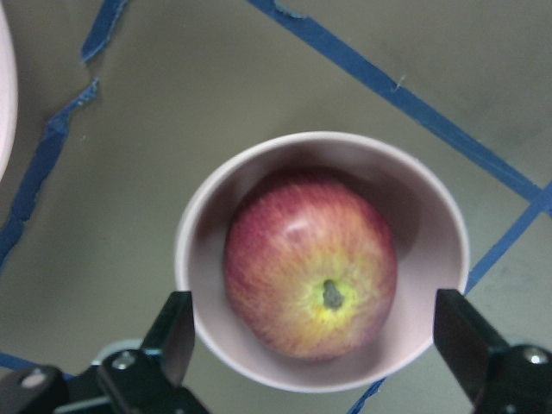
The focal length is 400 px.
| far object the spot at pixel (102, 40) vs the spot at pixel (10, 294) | The spot at pixel (10, 294). |
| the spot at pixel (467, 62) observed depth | 197 millimetres. |
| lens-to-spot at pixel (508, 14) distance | 191 millimetres. |
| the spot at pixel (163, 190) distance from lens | 201 millimetres. |
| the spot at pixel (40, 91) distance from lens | 177 millimetres. |
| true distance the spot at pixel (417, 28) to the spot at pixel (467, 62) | 31 millimetres. |
